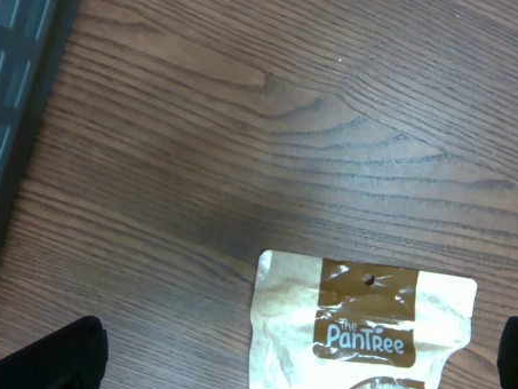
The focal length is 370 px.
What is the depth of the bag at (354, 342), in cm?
27.5
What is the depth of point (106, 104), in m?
0.24
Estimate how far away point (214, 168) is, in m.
0.25
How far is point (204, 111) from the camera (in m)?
0.24
